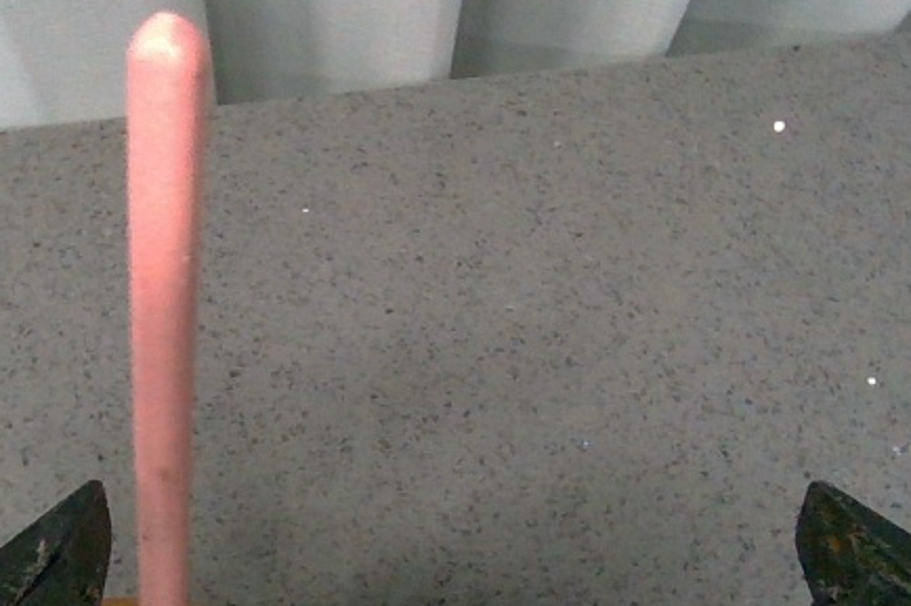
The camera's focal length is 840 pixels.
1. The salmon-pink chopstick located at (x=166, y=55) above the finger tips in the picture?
yes
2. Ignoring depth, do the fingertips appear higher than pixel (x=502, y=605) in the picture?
yes
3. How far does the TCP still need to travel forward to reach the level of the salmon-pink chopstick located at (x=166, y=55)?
around 5 mm
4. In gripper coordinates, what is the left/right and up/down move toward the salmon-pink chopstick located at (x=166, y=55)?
27 mm to the left, 52 mm up
